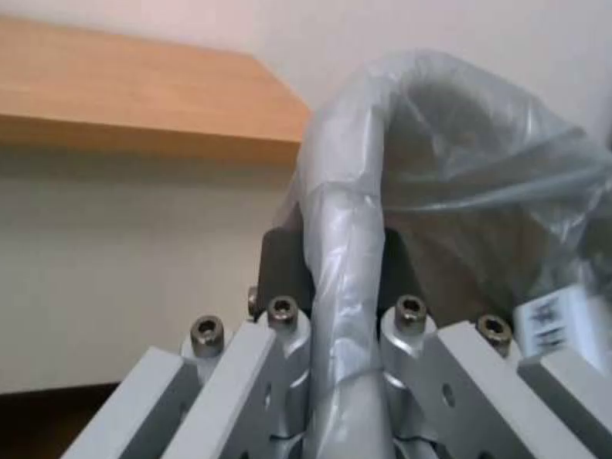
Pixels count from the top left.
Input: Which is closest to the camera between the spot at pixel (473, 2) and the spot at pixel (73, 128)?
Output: The spot at pixel (73, 128)
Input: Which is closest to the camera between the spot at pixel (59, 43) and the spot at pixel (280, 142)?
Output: The spot at pixel (280, 142)
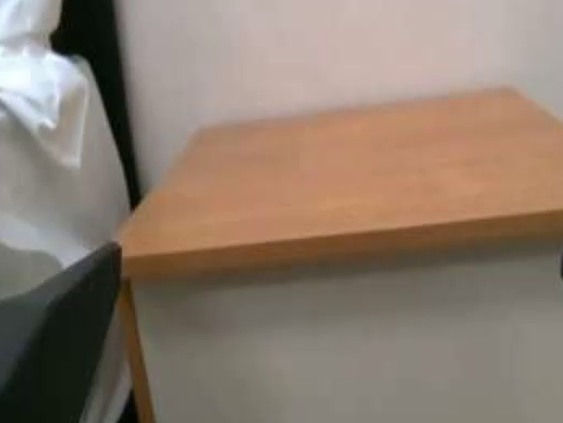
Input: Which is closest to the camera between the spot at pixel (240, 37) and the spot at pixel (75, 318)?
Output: The spot at pixel (75, 318)
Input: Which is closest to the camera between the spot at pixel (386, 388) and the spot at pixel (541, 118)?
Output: The spot at pixel (386, 388)
